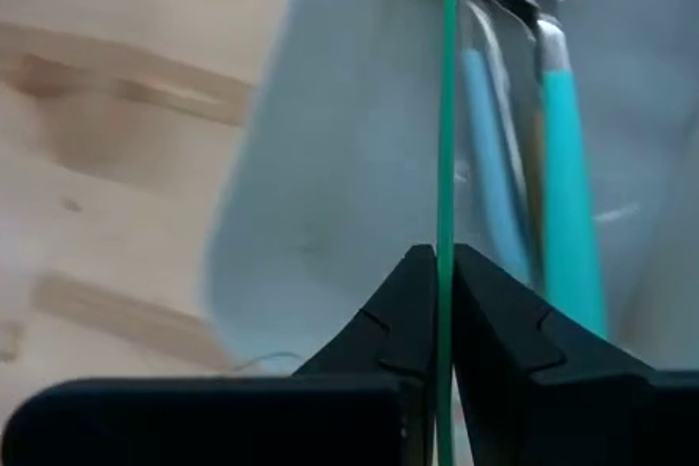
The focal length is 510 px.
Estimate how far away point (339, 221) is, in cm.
20.9
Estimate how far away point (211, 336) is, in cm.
21.2
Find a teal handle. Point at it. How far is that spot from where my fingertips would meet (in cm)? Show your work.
Where the fingertips would meet: at (451, 272), depth ≈ 10.9 cm
Teal handle: at (573, 284), depth ≈ 16.5 cm
Forward = object depth − fingertip depth = 16.5 − 10.9 = 5.6 cm
Right of the fingertips ≈ 4.5 cm
Down from the fingertips ≈ 1.4 cm
Distance = √(forward² + right² + down²) = √(5.6² + 4.5² + 1.4²) = 7.3 cm
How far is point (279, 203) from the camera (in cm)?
21.3
